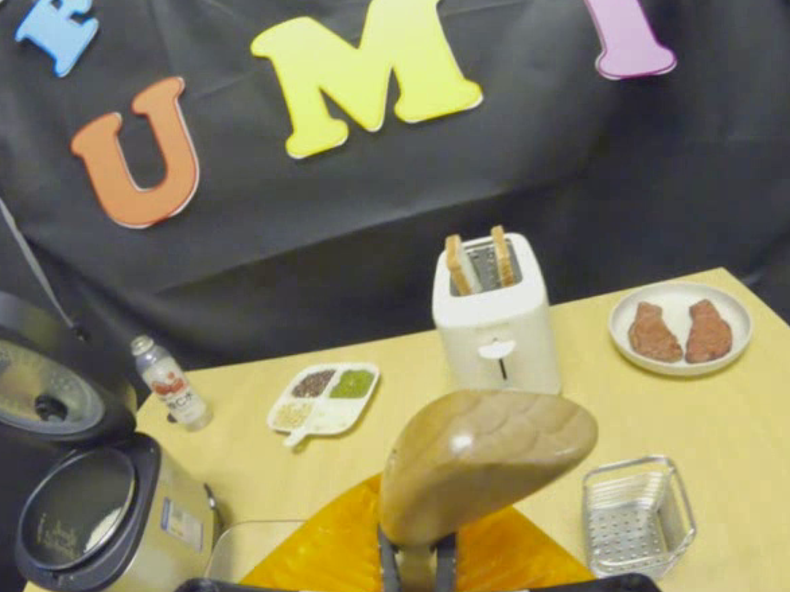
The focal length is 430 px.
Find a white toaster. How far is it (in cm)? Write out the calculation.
Location: (497, 318)
Edge pixels: (437, 327), (549, 307)
Apparent size = √((549 - 437)² + (327 - 307)²) = 114 px
Actual size ≈ 12.4 cm
Depth = focal length × actual size / apparent size = 430 × 12.4 / 114 = 46.8 cm
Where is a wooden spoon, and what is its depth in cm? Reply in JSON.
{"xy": [486, 456], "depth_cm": 6.9}
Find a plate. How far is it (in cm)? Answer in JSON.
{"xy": [681, 328], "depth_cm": 51.8}
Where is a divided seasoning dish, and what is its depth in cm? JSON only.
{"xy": [325, 398], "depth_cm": 63.7}
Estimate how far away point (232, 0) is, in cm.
58.8
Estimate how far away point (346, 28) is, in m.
0.623
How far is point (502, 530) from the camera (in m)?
0.100
